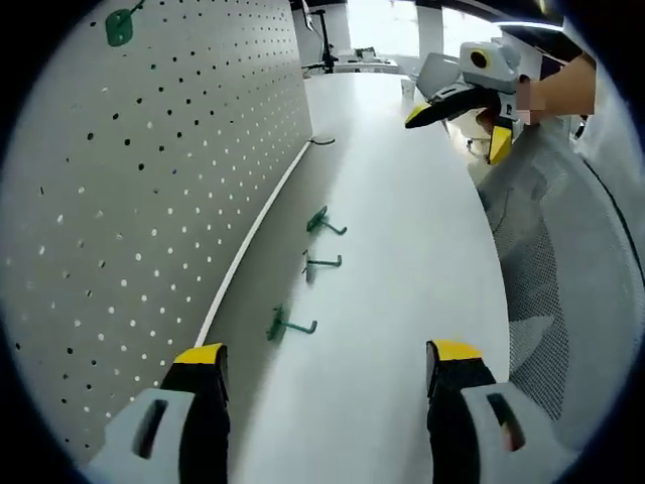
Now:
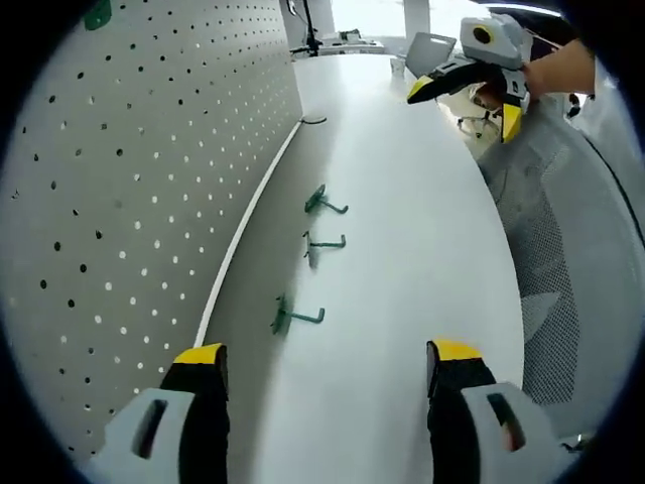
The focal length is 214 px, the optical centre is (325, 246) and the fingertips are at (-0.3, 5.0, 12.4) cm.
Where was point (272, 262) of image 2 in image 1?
[273, 276]
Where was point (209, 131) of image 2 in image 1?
[221, 151]
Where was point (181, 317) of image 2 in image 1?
[186, 317]
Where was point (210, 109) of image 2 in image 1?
[223, 130]
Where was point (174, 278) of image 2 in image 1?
[183, 282]
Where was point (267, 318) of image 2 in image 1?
[263, 325]
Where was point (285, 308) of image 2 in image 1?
[281, 318]
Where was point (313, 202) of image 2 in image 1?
[315, 222]
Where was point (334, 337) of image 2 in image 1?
[329, 346]
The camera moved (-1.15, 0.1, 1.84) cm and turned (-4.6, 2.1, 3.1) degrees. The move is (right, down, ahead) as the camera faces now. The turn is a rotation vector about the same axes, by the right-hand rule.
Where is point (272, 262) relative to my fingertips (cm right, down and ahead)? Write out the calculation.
Match in image 1: (273, 276)
Lens distortion: small
With the camera's turn undone = (273, 276) rotated by (4.6, -2.1, -3.1) degrees = (266, 262)
Parallax in x = 266 - 272 = -6 px, too small to triangulate
Depth: about 23.2 cm
Right of the camera: about -5.9 cm
Down from the camera: about 1.8 cm
Offset = (right, down, depth) - fingertips = (-5.9, 1.8, 23.2) - (-0.3, 5.0, 12.4) = (-5.6, -3.2, 10.8) cm
Between the fingers? no
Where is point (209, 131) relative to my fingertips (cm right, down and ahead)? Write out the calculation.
Match in image 1: (221, 151)
Lens distortion: too large to triangulate
Depth: about 17.3 cm
Right of the camera: about -12.0 cm
Down from the camera: about -11.9 cm
Offset = (right, down, depth) - fingertips = (-12.0, -11.9, 17.3) - (-0.3, 5.0, 12.4) = (-11.7, -16.9, 4.9) cm
Between the fingers? no
